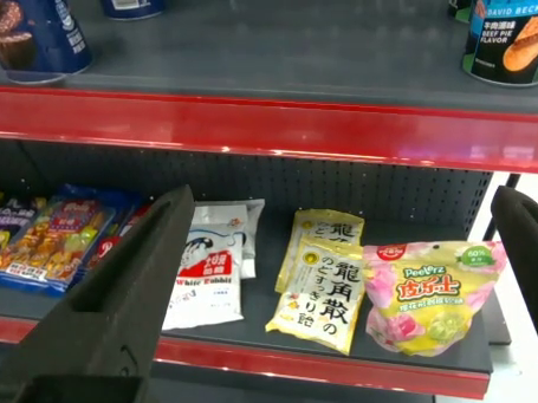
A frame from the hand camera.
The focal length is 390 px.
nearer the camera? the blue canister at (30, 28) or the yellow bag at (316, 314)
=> the blue canister
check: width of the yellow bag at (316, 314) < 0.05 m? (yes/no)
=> no
